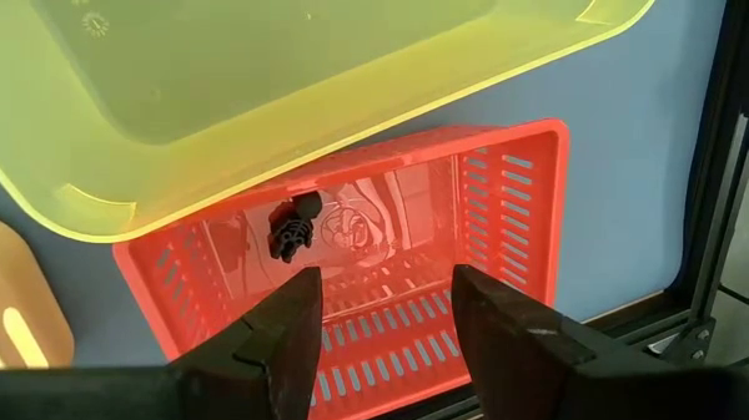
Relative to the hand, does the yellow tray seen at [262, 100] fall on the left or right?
left
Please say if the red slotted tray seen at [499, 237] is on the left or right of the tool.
right
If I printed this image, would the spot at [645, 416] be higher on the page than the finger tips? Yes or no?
no
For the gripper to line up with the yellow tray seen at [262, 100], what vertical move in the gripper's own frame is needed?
45 millimeters up
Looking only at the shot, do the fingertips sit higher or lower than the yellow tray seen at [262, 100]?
lower
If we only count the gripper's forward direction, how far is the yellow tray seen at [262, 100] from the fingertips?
73 millimeters
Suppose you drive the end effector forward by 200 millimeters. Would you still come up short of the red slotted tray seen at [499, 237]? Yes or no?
no
